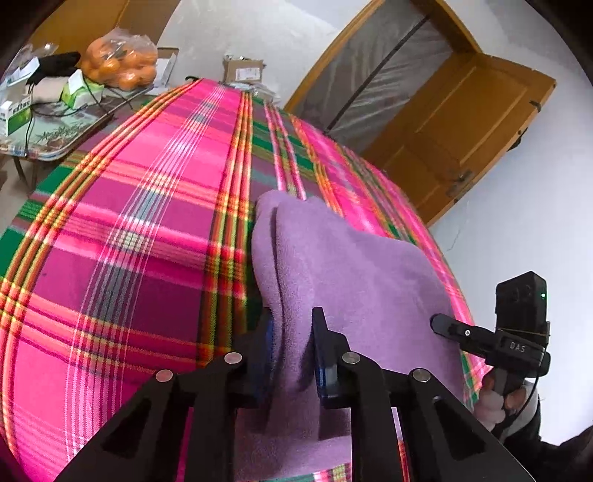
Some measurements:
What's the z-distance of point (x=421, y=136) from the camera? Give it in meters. Looks like 1.215 m.
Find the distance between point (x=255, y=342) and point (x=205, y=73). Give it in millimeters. That's roughly 1488 mm.
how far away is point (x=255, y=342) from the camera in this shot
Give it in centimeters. It's roughly 8.7 cm from the lens.
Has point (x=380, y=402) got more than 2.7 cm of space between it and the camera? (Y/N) Y.
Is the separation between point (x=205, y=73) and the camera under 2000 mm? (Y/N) Y.
